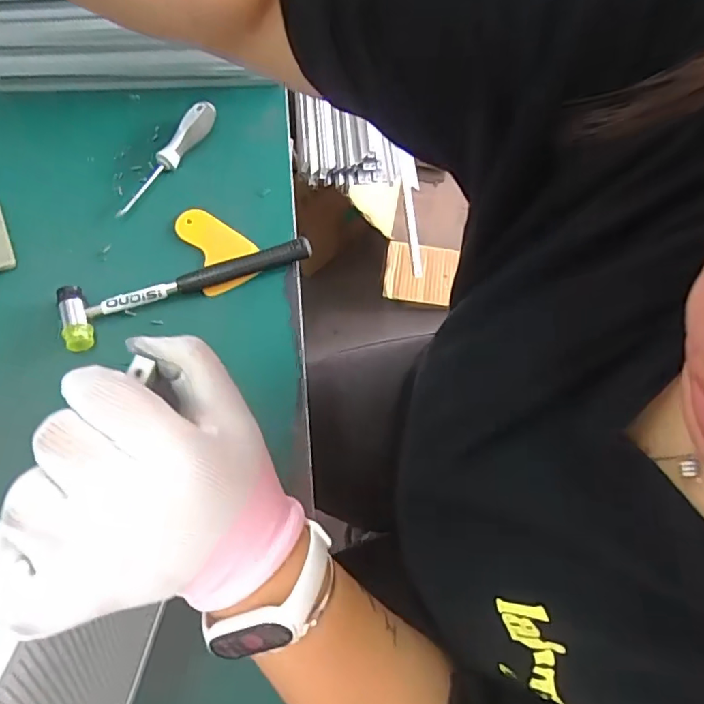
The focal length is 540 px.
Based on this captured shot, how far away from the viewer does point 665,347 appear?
0.220 meters

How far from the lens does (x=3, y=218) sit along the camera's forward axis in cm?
54.6

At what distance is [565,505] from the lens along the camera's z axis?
0.820 ft

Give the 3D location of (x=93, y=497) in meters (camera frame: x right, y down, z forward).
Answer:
(-0.099, 0.056, 0.206)

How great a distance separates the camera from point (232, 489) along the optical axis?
242 mm

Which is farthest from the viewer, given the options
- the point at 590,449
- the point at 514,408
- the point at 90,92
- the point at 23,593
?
the point at 90,92

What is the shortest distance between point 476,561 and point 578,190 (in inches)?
7.50

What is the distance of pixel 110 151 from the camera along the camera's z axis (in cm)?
57.8

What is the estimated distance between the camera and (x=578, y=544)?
0.241m

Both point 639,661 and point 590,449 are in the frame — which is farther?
point 590,449

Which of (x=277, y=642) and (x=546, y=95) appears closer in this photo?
(x=546, y=95)

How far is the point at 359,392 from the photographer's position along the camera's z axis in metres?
0.683

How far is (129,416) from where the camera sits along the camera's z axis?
0.214 metres

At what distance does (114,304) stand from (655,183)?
1.485 ft

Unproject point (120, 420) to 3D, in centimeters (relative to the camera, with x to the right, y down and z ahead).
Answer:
(-9.2, 2.7, 21.3)

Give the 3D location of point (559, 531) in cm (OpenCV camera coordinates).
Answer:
(9.5, 8.2, 25.0)

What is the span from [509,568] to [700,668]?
0.086 metres

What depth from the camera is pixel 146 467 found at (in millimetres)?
215

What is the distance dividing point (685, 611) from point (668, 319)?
11.0 cm

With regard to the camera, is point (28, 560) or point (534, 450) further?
point (534, 450)

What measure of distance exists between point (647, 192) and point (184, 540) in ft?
0.774

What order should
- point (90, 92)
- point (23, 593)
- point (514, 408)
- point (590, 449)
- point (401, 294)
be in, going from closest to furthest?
1. point (23, 593)
2. point (590, 449)
3. point (514, 408)
4. point (90, 92)
5. point (401, 294)

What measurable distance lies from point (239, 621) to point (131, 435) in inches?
4.33
